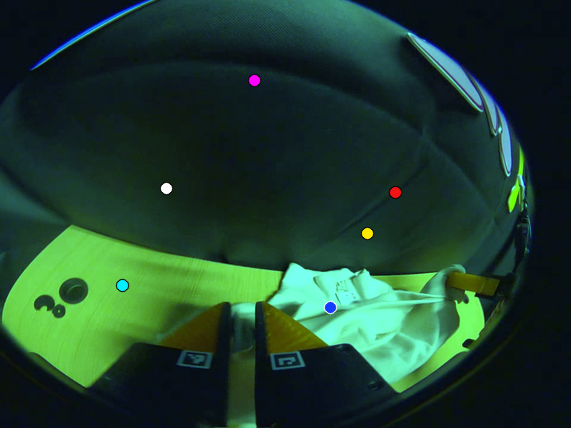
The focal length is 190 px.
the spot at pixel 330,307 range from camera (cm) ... 23.4
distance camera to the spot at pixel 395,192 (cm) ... 15.7
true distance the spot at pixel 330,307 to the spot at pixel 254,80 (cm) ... 29.1
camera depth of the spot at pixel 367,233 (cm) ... 20.2
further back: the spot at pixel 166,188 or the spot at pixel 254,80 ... spot at pixel 166,188
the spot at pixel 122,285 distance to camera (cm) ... 16.1
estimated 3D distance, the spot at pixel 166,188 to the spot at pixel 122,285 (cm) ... 16.7
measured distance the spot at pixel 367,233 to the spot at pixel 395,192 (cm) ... 6.6
